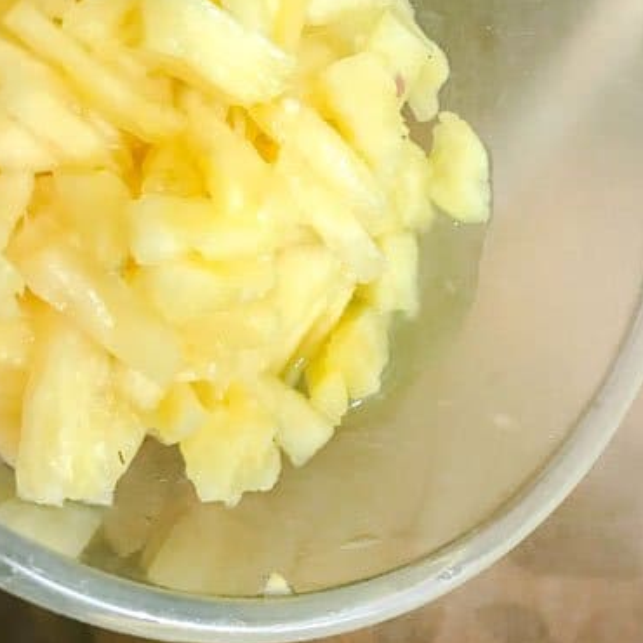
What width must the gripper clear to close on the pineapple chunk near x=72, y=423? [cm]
About 2.2 centimetres.
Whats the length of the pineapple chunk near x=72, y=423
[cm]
About 3.5 centimetres.
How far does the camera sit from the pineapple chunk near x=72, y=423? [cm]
About 37.4 centimetres.
